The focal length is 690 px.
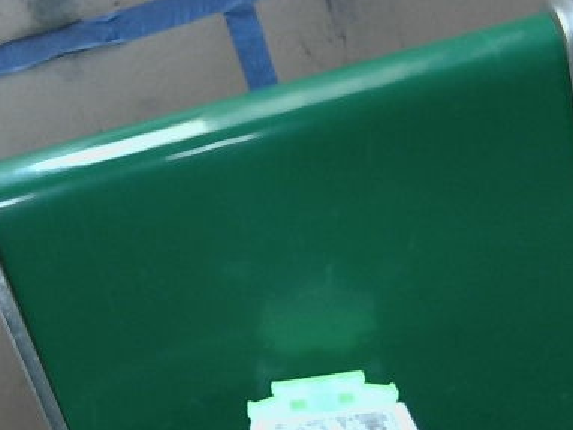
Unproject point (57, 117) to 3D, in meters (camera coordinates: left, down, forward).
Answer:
(0.079, -0.034, 0.241)

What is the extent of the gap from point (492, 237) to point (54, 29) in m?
0.157

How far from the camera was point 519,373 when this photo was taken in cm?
18.5

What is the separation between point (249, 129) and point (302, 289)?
0.043m

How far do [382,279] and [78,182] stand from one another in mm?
81

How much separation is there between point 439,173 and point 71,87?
0.134m

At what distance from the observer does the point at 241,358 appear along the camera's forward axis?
184mm

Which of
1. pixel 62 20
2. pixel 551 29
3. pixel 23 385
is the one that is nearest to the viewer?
pixel 551 29

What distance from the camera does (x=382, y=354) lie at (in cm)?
18.4

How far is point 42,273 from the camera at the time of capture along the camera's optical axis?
0.178 meters

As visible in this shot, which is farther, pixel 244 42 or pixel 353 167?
pixel 244 42

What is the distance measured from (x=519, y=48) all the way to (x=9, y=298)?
142mm

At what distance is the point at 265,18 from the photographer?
23.3 cm

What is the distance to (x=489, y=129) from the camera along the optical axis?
0.169 m

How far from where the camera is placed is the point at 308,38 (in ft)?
0.768

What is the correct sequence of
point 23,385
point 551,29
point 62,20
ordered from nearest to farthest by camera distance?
point 551,29 < point 62,20 < point 23,385

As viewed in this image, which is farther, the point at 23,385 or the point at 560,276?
the point at 23,385

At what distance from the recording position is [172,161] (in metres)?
0.171

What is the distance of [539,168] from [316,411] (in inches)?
3.21

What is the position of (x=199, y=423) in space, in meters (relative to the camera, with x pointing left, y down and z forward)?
(0.024, 0.058, 0.189)

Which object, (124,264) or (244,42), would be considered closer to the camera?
(124,264)

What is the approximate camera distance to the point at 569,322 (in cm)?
18.1

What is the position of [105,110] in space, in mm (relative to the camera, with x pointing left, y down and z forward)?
(62, -36, 240)
